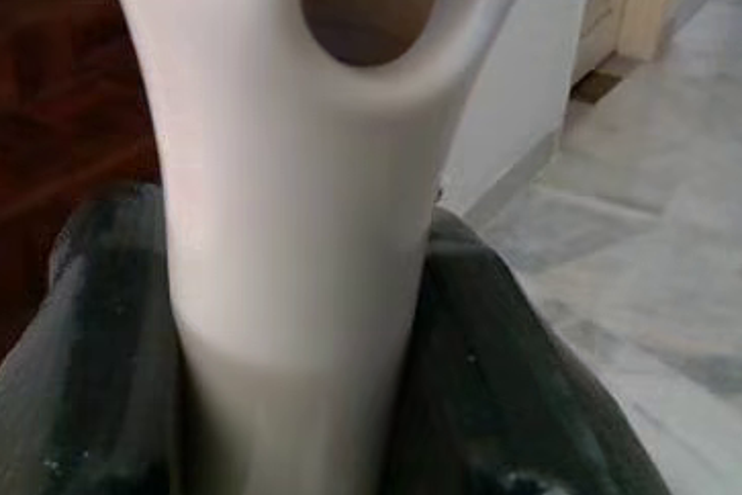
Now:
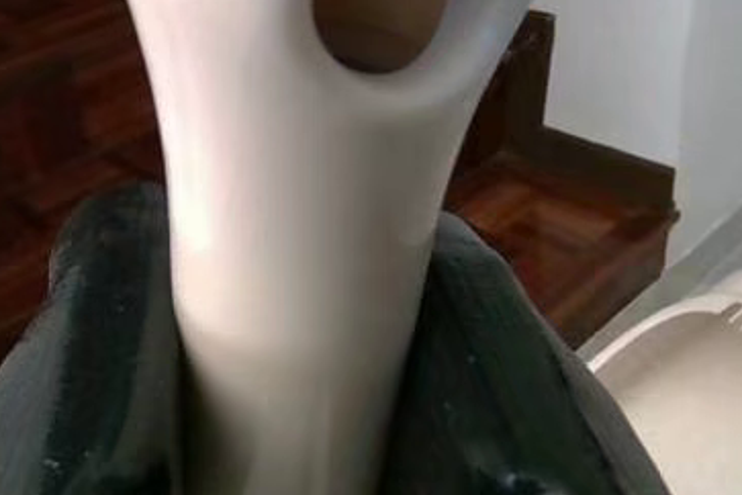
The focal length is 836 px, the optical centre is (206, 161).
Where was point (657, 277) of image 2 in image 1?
hidden
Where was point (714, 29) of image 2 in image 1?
hidden
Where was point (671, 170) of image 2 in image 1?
hidden
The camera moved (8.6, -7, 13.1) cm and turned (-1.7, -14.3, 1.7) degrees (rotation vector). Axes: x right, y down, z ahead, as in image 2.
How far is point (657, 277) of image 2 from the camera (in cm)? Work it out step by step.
Same point in image 1: hidden, so can't triangulate
Estimated depth ~ 106.7 cm
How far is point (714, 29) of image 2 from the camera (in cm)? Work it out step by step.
Same point in image 1: hidden, so can't triangulate
Estimated depth ~ 95.8 cm
